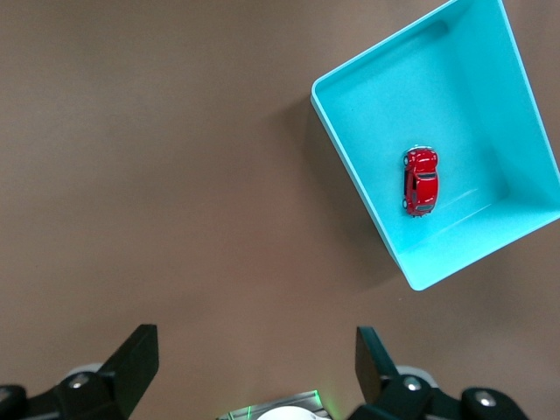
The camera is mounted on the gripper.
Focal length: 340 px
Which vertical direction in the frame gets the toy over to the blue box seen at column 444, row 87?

Up

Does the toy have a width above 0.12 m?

No

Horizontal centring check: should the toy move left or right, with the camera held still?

Left

